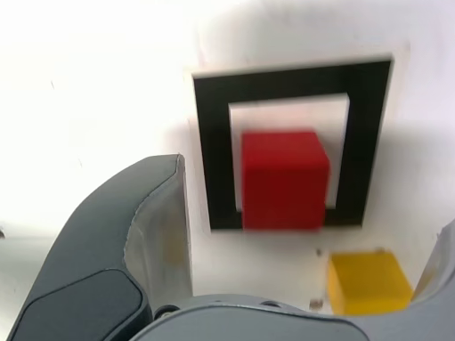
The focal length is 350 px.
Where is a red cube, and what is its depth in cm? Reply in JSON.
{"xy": [284, 163], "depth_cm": 16.4}
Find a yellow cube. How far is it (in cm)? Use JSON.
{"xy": [367, 283], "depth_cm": 21.3}
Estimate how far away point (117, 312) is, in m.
0.066
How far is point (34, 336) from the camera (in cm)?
6.4
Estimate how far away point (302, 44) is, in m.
0.167
